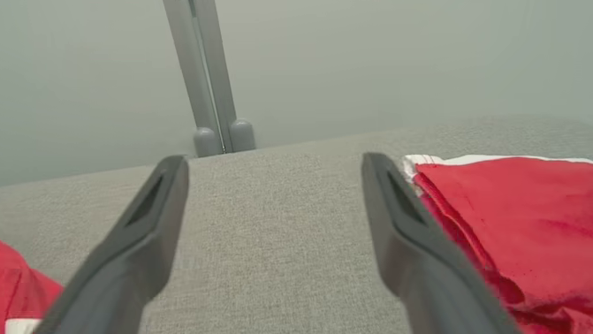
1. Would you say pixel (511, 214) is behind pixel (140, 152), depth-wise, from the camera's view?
no
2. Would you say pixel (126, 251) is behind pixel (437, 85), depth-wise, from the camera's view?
no
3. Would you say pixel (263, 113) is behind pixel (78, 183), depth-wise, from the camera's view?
yes
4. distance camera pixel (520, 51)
61.2 centimetres
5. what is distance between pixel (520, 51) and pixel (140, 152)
55.4 centimetres
